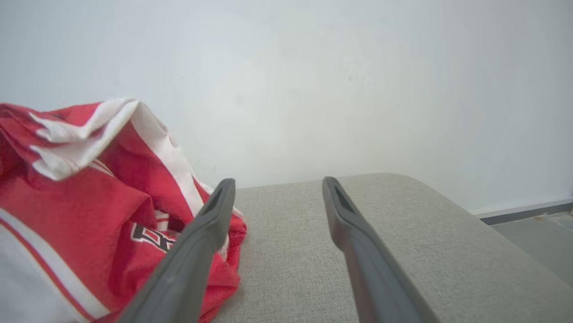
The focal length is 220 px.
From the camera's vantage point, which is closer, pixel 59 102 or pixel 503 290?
pixel 503 290

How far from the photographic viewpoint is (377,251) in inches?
2.77

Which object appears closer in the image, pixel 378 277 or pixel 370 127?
pixel 378 277

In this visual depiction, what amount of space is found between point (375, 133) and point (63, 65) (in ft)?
2.590

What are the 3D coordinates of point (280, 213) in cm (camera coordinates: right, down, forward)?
(-0.9, 5.7, 36.3)

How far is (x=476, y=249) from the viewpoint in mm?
271

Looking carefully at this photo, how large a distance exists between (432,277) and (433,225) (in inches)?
4.20

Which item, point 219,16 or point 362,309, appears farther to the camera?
point 219,16

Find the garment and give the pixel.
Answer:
(90,188)

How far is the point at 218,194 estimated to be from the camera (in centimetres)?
9.9

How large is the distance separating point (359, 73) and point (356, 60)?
0.032m

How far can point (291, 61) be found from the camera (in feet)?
1.695

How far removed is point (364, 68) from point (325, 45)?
0.112m

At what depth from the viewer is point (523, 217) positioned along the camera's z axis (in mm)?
735

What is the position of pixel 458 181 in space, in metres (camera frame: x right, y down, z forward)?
(0.540, 0.005, 0.672)

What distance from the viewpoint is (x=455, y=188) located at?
68.3 cm

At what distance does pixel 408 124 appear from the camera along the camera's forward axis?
594 mm

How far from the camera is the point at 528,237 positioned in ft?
2.240
